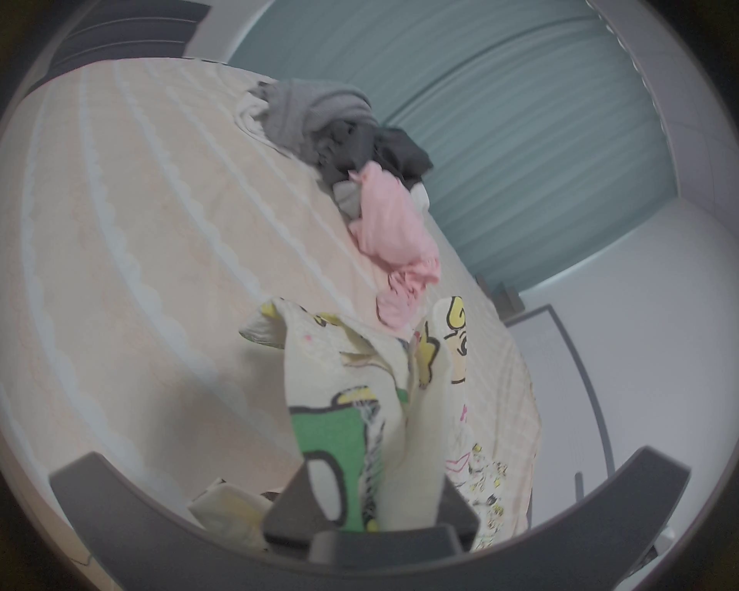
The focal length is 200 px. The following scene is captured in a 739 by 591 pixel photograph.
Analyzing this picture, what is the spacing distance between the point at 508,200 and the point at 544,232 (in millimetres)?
420

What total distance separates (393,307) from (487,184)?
1.426 metres

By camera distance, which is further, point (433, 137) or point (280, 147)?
point (433, 137)

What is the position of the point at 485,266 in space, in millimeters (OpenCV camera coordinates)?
(998, -248, 1544)

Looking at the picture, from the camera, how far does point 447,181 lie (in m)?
1.230

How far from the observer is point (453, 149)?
1090 mm

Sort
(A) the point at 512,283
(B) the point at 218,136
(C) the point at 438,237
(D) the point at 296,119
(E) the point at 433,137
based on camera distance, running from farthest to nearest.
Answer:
(A) the point at 512,283 > (E) the point at 433,137 > (C) the point at 438,237 > (D) the point at 296,119 > (B) the point at 218,136

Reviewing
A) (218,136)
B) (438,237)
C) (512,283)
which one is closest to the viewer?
(218,136)

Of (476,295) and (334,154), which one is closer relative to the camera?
(334,154)

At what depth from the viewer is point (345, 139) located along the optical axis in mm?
268

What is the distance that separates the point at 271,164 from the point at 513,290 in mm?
1999

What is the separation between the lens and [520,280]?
4.985ft

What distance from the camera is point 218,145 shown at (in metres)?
0.183

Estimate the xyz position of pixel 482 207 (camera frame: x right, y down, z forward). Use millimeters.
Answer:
(834, -645, 1267)

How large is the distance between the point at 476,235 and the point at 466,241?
90mm

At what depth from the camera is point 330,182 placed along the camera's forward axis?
0.312 meters

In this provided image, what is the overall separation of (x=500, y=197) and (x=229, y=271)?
1.636m

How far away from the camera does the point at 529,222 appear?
120.8 cm

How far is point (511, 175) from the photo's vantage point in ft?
3.497

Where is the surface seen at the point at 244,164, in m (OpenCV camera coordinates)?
(-0.165, -0.175, 0.209)

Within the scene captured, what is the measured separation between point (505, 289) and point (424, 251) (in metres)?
1.740

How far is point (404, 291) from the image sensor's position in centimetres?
33.3

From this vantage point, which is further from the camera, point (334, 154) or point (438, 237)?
point (438, 237)
